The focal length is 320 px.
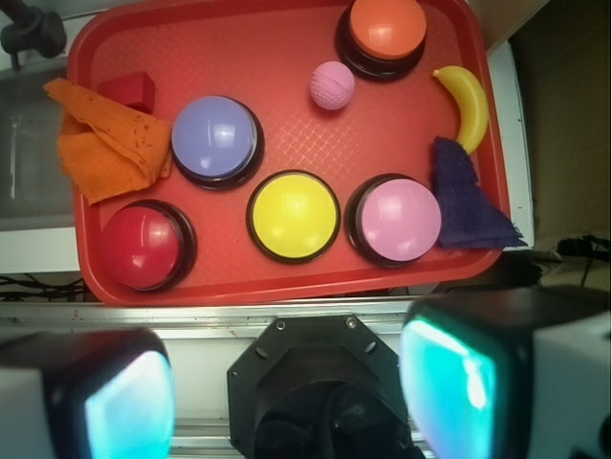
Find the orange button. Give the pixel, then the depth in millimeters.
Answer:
(384, 29), 272 millimeters

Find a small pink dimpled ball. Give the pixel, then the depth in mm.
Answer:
(332, 85), 276 mm

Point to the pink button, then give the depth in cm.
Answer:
[401, 218], 27.5 cm

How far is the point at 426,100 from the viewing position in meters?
0.306

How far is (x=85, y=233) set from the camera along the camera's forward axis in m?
0.295

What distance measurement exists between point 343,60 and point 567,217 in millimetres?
262

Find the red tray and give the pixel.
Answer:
[240, 39]

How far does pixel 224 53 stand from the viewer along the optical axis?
1.018ft

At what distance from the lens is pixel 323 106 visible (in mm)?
290

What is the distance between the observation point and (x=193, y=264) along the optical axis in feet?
0.996

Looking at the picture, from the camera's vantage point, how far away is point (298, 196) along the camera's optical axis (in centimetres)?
27.4

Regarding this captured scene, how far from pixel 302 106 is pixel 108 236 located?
0.216 meters

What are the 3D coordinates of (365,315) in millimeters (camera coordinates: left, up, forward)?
(-71, -76, 296)

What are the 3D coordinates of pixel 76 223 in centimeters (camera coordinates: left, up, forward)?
(20.9, 1.1, 29.7)

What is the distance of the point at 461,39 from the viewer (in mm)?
305

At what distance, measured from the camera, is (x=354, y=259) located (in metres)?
0.305

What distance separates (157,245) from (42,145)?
186mm

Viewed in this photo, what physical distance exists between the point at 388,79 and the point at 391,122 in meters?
0.042
